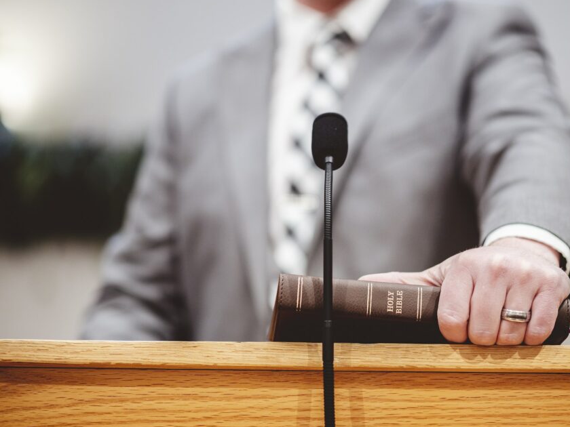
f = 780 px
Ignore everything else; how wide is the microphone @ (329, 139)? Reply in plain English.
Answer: 1.0 inches
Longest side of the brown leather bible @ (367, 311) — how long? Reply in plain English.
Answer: Maybe 7.7 inches.
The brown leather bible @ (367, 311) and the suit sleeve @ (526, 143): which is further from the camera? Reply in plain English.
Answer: The suit sleeve lies farther out.
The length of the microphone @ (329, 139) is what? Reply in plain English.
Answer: It measures roughly 1.6 inches.
